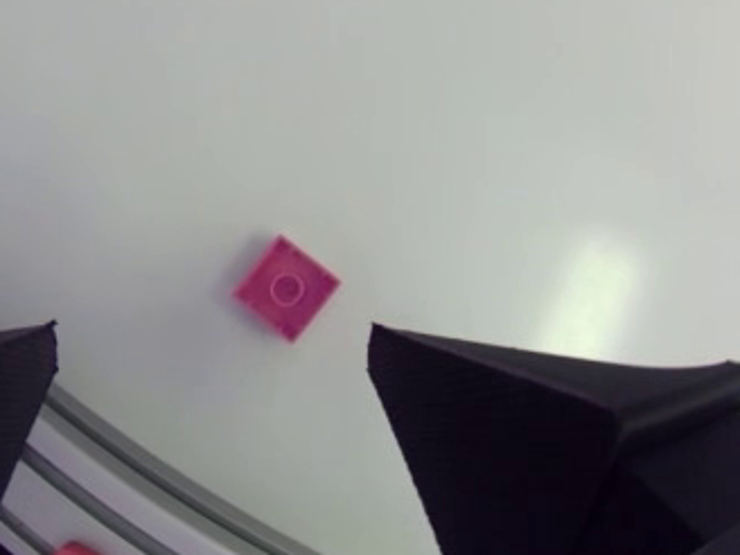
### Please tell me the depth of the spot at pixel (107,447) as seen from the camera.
Around 208 mm.

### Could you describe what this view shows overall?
A small pinkish-red square piece with a raised ring in its middle sits on a smooth, pale surface. Dark gripper fingers reach in from the left and right, and a bright patch of reflected light shows on the right. Curved grey bands cross the lower left corner, with a bit of something red at the bottom edge.

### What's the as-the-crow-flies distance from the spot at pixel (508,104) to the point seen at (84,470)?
Around 251 mm.

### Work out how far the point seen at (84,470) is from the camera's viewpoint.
Around 181 mm.

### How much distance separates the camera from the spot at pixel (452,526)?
Around 83 mm.

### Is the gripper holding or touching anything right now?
No, its fingers are open and don't appear to be holding anything.

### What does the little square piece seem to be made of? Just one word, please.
Plastic

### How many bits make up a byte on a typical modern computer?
Eight bits

